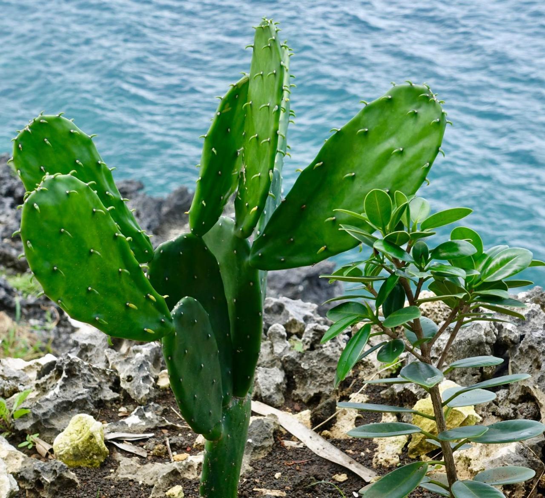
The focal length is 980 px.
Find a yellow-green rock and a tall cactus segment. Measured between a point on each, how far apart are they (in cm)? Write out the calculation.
Yellow-green rock: at (430, 425), depth ≈ 131.3 cm
Tall cactus segment: at (261, 126), depth ≈ 109.9 cm
Gap in the image plane ≈ 43.3 cm
Depth gap = 131.3 - 109.9 = 21.4 cm
Total distance = sqrt(gap in the image plane^2 + depth gap^2) = sqrt(43.3^2 + 21.4^2) = 48.3 cm
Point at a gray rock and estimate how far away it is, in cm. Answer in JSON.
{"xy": [66, 395], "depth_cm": 144.9}
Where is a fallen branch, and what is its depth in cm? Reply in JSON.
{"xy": [314, 441], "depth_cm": 137.5}
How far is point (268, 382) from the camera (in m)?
1.50
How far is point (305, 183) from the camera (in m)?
1.10
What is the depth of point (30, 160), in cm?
114.6
